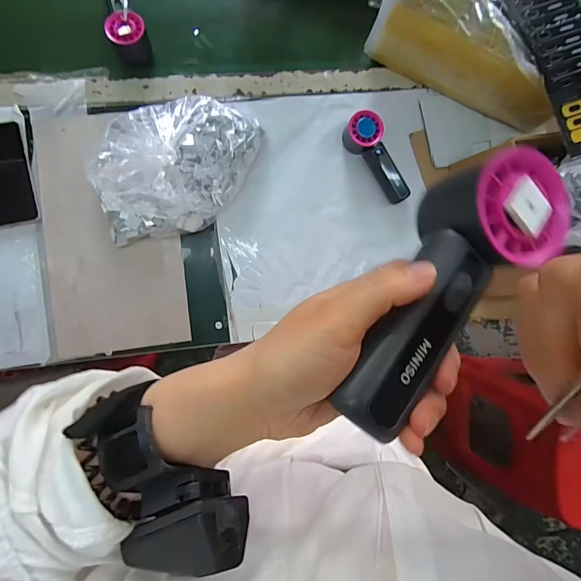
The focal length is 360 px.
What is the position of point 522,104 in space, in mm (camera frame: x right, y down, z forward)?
(353, -286, 517)

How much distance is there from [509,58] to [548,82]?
0.068 metres

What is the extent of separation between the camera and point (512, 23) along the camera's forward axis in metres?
0.486

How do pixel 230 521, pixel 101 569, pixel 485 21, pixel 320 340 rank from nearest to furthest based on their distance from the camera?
pixel 320 340 < pixel 230 521 < pixel 101 569 < pixel 485 21

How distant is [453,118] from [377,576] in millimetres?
582

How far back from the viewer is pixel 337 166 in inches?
23.13

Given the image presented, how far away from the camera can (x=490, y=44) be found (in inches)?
19.38

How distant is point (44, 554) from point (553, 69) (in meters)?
0.739

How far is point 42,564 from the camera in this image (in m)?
0.187

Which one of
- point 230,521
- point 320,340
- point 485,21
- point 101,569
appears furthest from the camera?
point 485,21

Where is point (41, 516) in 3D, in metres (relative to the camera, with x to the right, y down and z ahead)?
(-0.119, 0.107, 0.185)

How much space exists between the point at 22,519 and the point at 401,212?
55.7 centimetres

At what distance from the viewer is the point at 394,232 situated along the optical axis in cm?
59.3

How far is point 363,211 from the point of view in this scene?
598mm

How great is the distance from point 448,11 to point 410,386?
582 mm

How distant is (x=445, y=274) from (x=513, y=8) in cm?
58.2

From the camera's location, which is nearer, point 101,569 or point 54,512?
point 54,512

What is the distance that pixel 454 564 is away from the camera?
21.0cm

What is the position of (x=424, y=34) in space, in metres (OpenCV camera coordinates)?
(0.204, -0.390, 0.506)

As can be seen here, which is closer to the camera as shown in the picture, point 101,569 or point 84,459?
point 84,459

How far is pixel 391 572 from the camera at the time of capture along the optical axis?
0.659ft

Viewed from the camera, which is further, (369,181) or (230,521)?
(369,181)

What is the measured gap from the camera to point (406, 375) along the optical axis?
0.531 feet
